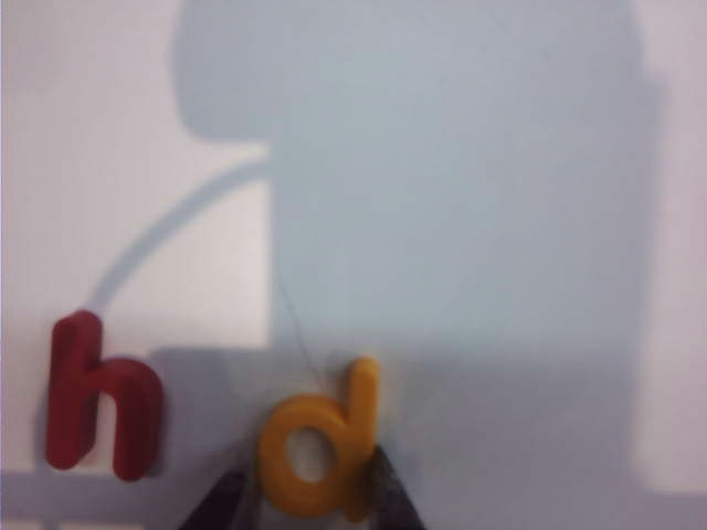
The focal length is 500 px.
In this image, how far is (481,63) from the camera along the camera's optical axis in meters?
0.089

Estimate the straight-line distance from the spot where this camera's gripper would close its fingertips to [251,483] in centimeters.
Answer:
1.3

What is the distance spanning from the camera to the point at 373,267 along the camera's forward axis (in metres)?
0.097

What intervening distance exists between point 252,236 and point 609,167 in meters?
0.067

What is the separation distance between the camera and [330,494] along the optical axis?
0.096 metres

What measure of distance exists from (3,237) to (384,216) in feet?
0.244

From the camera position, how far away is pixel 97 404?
0.338 ft

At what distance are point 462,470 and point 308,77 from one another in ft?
0.271

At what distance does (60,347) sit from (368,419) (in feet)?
0.193

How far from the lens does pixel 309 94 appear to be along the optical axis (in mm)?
91

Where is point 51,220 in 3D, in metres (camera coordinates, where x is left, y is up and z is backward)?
(0.059, 0.008, -0.097)

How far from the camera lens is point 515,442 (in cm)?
10.2

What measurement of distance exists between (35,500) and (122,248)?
6.0 cm

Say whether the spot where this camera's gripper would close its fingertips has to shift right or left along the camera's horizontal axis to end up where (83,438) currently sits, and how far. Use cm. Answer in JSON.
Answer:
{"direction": "left", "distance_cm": 4.5}

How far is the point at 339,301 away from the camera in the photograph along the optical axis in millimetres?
98

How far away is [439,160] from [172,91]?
1.98 inches

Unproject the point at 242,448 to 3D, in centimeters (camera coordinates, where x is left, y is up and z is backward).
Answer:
(2.4, -3.8, -10.4)

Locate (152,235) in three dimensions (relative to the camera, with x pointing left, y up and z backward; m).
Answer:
(0.040, 0.005, -0.097)

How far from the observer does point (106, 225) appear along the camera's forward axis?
3.82 inches

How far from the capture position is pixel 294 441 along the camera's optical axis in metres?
0.099

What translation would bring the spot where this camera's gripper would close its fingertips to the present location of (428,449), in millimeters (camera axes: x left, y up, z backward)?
(-23, -1, -7)
